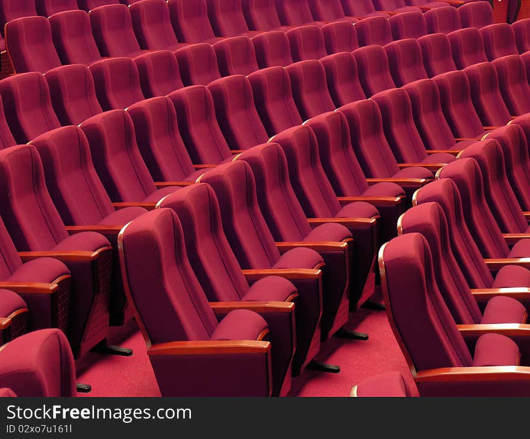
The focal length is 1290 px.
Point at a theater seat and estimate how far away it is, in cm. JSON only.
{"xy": [190, 319], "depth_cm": 463.6}
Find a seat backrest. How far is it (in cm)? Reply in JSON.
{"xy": [419, 306], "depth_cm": 425.0}
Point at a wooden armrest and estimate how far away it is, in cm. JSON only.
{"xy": [210, 348], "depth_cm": 451.3}
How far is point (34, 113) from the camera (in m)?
6.373
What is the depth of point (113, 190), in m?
6.058
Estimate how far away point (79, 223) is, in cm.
565.5
